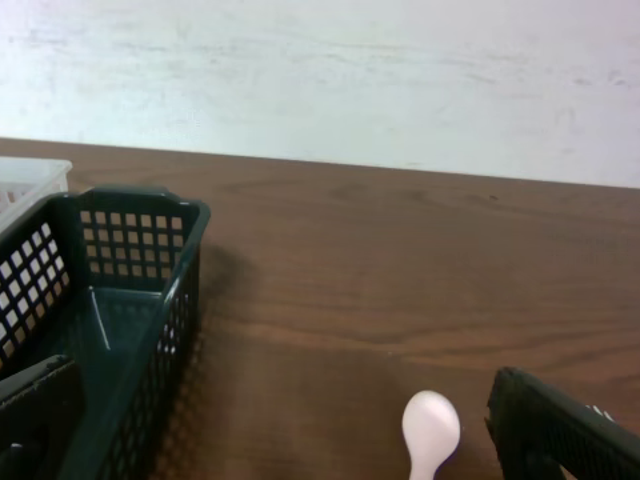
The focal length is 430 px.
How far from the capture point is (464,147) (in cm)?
57.8

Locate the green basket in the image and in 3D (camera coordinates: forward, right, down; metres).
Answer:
(60, 332), at (0.301, -0.191, 0.068)

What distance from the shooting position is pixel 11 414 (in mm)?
69

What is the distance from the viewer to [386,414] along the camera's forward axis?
0.278 metres

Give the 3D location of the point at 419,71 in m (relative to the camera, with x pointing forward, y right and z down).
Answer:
(0.526, 0.118, -0.202)

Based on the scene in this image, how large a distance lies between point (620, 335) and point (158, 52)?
56.1cm

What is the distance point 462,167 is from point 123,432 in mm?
528

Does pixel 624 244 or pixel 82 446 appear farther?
pixel 624 244

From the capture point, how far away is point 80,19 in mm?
506

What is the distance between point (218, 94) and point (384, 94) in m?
0.211

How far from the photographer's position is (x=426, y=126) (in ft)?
1.848

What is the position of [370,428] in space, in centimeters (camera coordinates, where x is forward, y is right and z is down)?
(26.8, 3.0, 11.5)

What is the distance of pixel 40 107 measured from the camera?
0.570 m

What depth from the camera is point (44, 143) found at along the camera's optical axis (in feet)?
1.968

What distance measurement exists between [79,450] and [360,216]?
34.6 cm

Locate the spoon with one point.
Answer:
(432, 430)

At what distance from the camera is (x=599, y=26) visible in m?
0.498

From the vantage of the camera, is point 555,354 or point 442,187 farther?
point 442,187

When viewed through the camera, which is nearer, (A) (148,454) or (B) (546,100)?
(A) (148,454)
